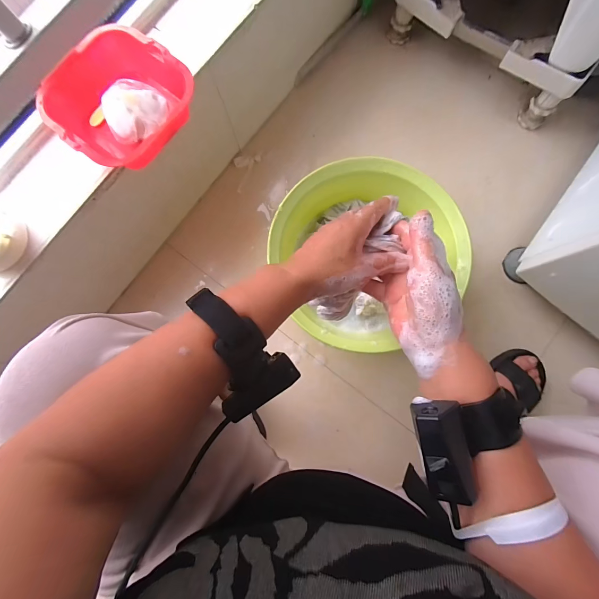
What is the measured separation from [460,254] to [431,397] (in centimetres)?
36.8

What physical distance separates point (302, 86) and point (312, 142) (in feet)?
0.470

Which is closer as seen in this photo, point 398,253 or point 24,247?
point 398,253

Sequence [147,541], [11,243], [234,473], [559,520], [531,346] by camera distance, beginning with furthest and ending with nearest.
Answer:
[531,346] → [11,243] → [234,473] → [147,541] → [559,520]

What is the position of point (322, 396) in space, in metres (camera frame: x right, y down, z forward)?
(0.048, 0.203, 0.623)

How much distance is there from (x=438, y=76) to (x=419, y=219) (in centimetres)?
67.9

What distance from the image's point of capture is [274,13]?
0.533 m

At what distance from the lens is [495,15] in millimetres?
758

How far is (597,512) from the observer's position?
0.231 m

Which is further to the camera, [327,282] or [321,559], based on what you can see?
[327,282]

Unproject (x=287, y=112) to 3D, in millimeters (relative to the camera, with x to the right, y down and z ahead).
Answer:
(-28, -436, 694)

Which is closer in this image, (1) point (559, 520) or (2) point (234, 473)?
(1) point (559, 520)

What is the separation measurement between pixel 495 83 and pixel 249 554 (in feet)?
3.219

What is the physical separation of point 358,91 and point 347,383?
2.230ft

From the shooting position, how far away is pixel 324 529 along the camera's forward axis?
0.201 m

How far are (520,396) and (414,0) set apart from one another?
82.5 centimetres

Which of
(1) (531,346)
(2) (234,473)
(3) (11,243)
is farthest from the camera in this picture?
(1) (531,346)

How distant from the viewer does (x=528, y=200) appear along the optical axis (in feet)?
2.139

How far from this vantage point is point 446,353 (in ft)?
0.782

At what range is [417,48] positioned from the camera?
72.8 cm

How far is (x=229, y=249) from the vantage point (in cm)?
68.2

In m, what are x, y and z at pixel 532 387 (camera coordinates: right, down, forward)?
(0.432, 0.163, 0.552)

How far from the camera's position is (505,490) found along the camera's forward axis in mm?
216
